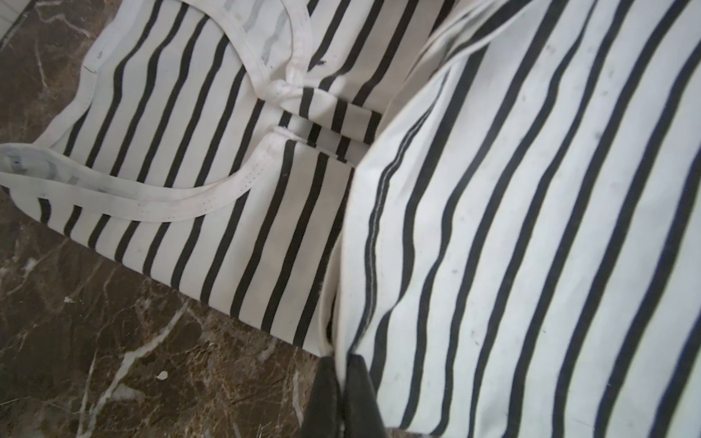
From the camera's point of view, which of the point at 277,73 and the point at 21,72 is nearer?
the point at 277,73

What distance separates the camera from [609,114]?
132mm

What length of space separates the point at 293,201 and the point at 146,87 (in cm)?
11.2

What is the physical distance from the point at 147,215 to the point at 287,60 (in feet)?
0.37

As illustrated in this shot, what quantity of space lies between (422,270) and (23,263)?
23.5cm

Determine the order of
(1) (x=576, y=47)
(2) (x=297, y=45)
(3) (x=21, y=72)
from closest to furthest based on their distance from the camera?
(1) (x=576, y=47) < (2) (x=297, y=45) < (3) (x=21, y=72)

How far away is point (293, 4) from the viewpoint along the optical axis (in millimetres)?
159

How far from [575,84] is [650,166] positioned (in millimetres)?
47

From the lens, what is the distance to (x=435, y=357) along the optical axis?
0.14m

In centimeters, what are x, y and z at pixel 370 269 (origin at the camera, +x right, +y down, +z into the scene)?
(0.8, 2.0, 12.5)

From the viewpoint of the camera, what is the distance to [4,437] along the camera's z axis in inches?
6.49

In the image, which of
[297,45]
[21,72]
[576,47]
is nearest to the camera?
[576,47]

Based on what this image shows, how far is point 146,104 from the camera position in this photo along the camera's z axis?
0.17 metres

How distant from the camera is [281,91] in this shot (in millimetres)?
154

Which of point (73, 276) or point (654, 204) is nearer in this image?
point (654, 204)

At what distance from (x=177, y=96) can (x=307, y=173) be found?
0.298 ft

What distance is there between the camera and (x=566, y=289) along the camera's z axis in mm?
137

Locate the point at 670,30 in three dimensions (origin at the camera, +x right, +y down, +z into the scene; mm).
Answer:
(140, -78, 130)

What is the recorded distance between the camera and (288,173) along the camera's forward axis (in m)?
0.16

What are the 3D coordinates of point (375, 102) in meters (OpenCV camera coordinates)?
(0.013, -0.058, 0.151)

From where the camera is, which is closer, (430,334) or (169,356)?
(430,334)

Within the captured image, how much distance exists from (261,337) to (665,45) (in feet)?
0.75

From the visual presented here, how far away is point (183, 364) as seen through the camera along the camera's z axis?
0.527 feet
